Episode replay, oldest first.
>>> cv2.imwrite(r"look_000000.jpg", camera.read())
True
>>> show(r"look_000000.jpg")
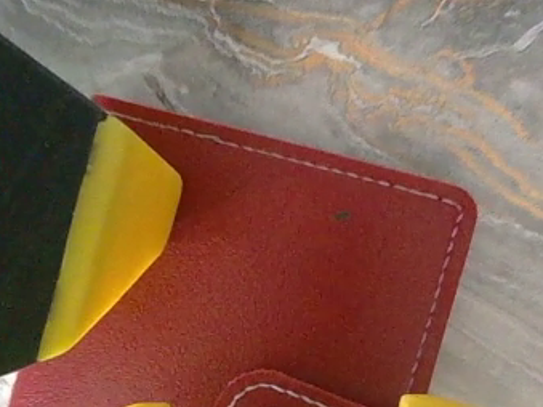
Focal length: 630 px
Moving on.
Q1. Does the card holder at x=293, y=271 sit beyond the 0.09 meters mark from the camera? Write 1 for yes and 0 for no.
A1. 1

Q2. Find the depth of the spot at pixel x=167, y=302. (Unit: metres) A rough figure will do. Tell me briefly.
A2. The depth of the spot at pixel x=167, y=302 is 0.12 meters.

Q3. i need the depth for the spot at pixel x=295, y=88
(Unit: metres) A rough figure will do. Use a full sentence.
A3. The camera sees the spot at pixel x=295, y=88 at a depth of 0.13 meters.

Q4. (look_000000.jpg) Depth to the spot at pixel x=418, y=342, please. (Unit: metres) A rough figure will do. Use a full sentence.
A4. The photo places the spot at pixel x=418, y=342 at a depth of 0.11 meters.

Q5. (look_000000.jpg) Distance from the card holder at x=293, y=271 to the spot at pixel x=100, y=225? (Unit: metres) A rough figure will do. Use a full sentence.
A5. The distance from the spot at pixel x=100, y=225 to the card holder at x=293, y=271 is 0.04 meters.

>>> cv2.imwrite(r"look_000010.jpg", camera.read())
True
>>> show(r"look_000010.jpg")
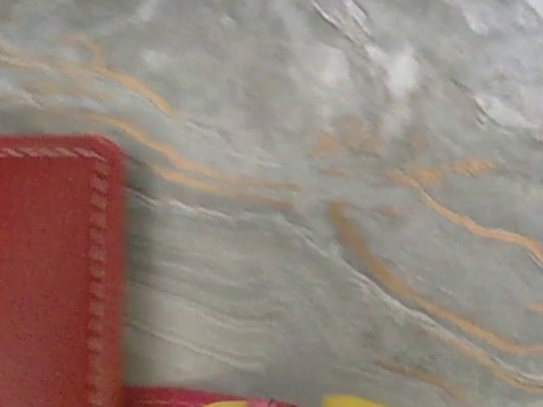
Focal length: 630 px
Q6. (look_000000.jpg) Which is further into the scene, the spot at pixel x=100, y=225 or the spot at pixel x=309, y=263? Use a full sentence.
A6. Between the spot at pixel x=100, y=225 and the spot at pixel x=309, y=263, the greater distance from the camera belongs to the spot at pixel x=309, y=263.

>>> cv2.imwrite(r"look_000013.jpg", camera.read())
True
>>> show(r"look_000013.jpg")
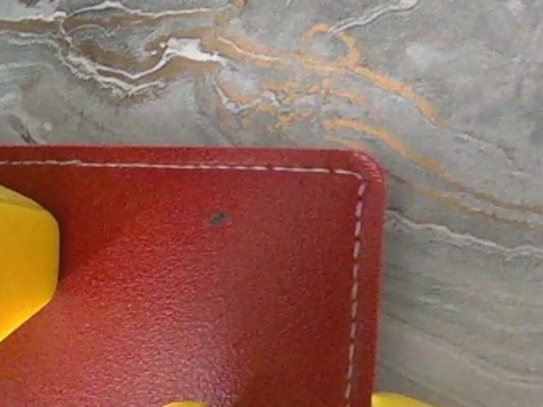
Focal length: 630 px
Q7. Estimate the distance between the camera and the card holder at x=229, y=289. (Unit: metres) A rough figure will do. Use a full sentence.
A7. Seen from the camera, the card holder at x=229, y=289 lies at a depth of 0.10 meters.

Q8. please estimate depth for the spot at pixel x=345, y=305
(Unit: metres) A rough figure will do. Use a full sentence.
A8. The spot at pixel x=345, y=305 is at a depth of 0.09 meters.

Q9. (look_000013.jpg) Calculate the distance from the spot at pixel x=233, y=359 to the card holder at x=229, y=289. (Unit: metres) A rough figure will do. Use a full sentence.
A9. The Euclidean distance from the spot at pixel x=233, y=359 to the card holder at x=229, y=289 measures 0.01 meters.

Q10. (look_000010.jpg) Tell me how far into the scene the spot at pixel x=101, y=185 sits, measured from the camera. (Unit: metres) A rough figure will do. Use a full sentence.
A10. The distance from the camera to the spot at pixel x=101, y=185 comes out to 0.11 meters.

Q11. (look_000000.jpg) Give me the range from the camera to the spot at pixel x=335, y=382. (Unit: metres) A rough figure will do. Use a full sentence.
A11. The spot at pixel x=335, y=382 lies at roughly 0.12 meters from the camera.

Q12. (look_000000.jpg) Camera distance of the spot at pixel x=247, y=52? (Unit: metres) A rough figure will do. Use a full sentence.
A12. In camera coordinates, the spot at pixel x=247, y=52 has a depth of 0.13 meters.

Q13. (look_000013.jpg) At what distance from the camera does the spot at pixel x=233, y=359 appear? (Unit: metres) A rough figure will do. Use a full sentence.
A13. In camera coordinates, the spot at pixel x=233, y=359 has a depth of 0.10 meters.

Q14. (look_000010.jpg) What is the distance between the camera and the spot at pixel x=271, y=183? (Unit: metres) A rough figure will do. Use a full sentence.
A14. The z-distance from the camera to the spot at pixel x=271, y=183 is 0.11 meters.

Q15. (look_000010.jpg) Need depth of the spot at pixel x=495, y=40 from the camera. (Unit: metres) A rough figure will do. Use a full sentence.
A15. The camera depth at the spot at pixel x=495, y=40 is 0.11 meters.

